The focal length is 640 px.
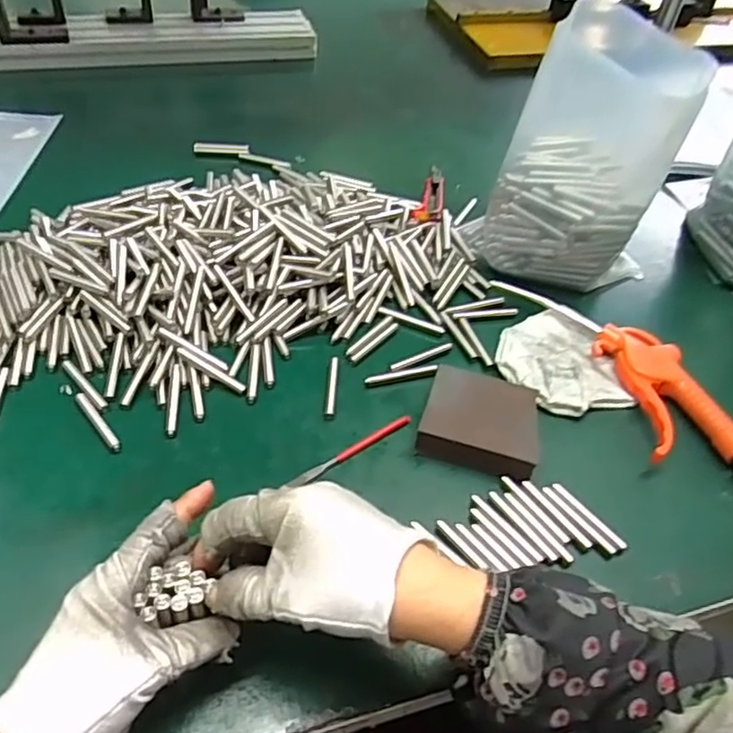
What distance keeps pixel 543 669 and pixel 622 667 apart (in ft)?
0.10

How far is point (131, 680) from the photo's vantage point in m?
0.28

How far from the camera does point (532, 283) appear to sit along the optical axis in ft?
2.04

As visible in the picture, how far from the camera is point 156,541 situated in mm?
313

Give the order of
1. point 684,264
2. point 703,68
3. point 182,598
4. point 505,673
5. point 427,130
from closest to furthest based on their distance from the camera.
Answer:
point 505,673, point 182,598, point 703,68, point 684,264, point 427,130

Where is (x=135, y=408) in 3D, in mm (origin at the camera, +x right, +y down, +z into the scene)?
(-164, 30, 452)

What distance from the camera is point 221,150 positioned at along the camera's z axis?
720mm

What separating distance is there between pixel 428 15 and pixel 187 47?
420 millimetres

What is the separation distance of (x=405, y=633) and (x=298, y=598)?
4.9 centimetres

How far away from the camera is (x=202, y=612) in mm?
311

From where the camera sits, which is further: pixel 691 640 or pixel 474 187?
pixel 474 187

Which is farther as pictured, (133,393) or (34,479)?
(133,393)

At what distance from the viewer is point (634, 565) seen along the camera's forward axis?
0.40 metres

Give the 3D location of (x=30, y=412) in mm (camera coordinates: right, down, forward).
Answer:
(-235, 32, 445)

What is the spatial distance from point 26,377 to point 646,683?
0.44 m

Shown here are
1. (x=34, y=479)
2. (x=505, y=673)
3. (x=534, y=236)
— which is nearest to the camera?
(x=505, y=673)

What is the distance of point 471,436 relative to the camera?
0.43 m

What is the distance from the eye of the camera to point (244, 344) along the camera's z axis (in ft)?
1.65

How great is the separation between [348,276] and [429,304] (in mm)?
75

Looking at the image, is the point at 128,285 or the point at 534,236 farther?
the point at 534,236

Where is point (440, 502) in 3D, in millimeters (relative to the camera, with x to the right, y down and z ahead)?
(48, 90, 416)

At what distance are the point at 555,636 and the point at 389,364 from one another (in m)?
0.28

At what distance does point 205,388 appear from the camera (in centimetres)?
46.9
